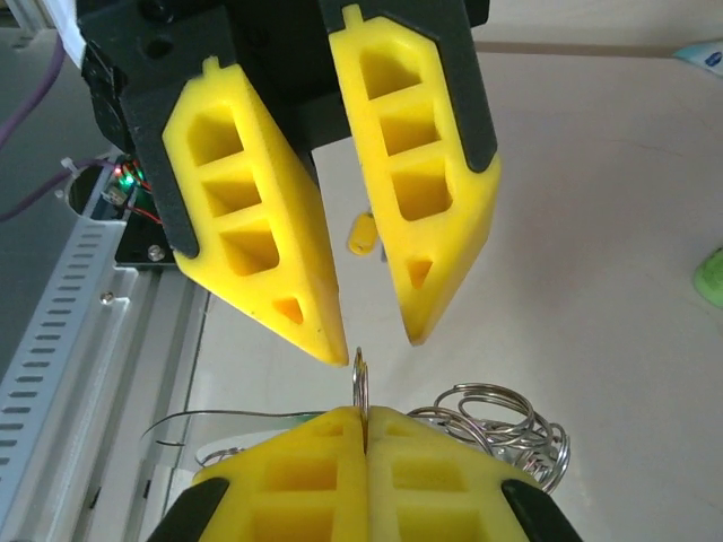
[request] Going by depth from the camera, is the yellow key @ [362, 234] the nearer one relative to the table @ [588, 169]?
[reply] Yes
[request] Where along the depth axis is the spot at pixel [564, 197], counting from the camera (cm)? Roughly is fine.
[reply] 43 centimeters
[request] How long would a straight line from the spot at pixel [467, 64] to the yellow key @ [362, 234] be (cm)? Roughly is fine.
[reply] 31 centimeters
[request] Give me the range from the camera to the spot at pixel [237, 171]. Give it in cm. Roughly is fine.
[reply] 9 centimeters
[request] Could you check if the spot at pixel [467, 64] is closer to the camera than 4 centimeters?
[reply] No
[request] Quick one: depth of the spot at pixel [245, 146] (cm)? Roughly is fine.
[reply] 9 centimeters
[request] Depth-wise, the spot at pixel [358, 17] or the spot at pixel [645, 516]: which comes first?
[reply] The spot at pixel [358, 17]
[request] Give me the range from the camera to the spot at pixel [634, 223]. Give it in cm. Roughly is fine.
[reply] 42 centimeters
